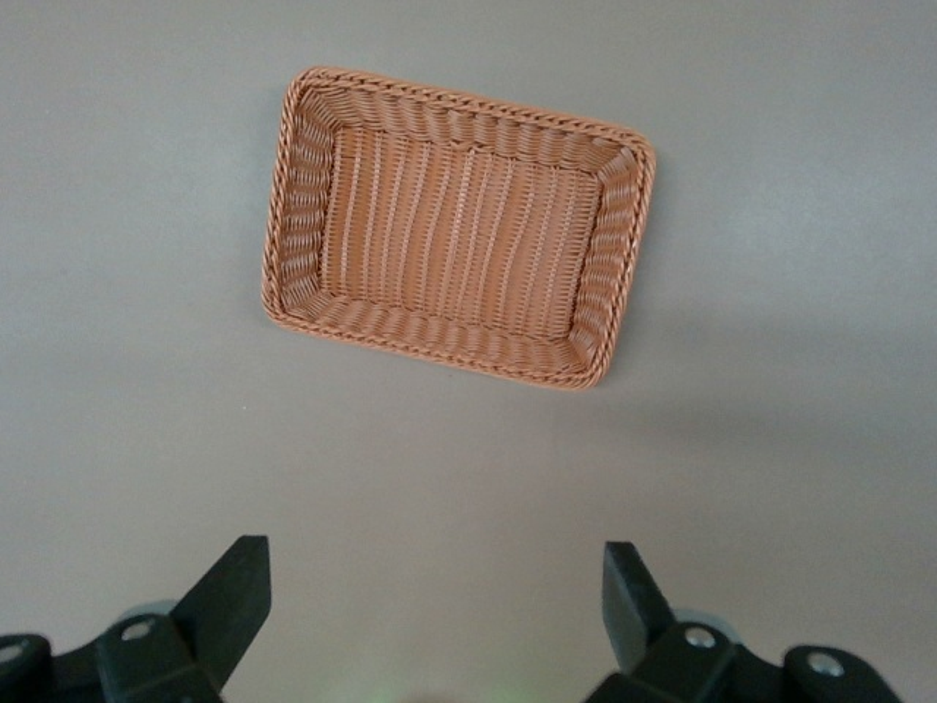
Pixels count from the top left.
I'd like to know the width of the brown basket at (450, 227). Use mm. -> Edge to edge, the brown basket at (450, 227) spans 245mm.
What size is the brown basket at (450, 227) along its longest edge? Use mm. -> From one end to the other, the brown basket at (450, 227) is roughly 343mm.
